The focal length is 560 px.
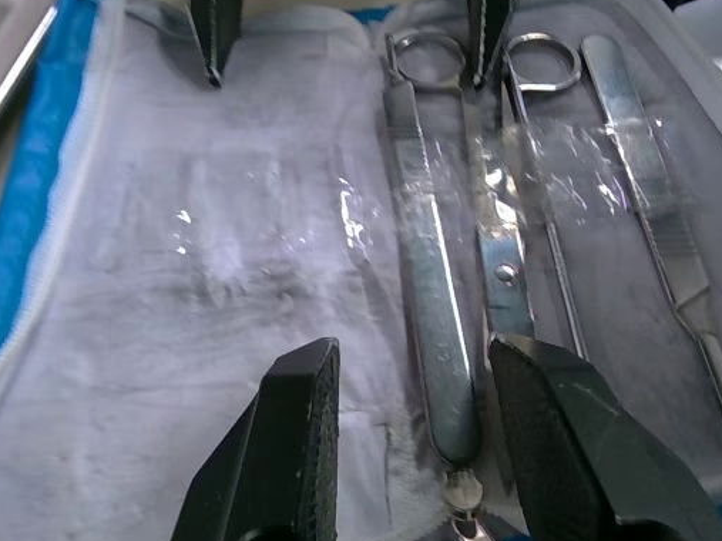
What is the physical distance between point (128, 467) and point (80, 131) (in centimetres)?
9.5

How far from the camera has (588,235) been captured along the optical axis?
0.420 feet

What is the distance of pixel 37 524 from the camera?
0.304ft

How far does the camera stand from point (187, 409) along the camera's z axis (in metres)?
0.107

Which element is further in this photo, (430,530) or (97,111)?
(97,111)

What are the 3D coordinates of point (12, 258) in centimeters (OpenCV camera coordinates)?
(-7.7, -0.3, 12.4)

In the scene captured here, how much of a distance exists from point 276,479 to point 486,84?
0.130 metres

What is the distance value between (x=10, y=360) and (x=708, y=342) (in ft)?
0.455

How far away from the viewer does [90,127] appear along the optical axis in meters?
0.154

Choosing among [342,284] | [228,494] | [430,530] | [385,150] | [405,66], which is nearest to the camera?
[228,494]

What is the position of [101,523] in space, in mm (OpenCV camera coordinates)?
(-44, 43, 94)

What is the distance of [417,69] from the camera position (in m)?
0.166

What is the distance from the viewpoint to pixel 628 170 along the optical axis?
137mm

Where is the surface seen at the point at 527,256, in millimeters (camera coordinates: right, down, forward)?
(37, -3, 126)

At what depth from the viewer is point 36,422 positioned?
4.10 inches

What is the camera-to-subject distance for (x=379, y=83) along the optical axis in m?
0.163

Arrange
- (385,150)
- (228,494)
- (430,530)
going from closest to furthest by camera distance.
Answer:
(228,494) → (430,530) → (385,150)

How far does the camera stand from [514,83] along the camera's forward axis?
15.6 cm

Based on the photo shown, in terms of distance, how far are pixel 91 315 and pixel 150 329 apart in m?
0.014

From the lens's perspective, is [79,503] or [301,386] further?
[79,503]

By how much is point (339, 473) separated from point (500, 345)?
0.037 m

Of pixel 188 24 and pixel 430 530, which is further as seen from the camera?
pixel 188 24

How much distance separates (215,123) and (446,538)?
0.389 ft
